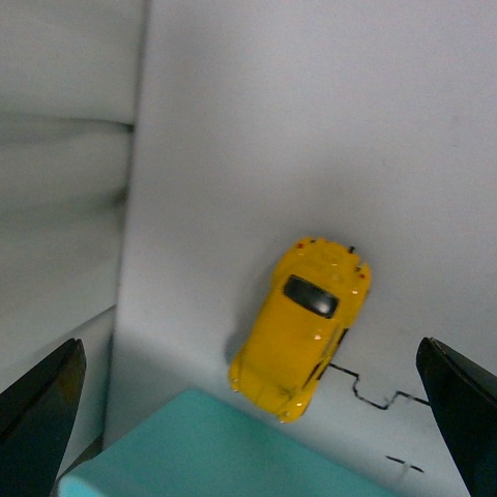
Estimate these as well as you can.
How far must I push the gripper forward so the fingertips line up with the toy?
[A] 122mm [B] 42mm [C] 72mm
C
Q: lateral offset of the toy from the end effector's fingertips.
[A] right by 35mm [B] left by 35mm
A
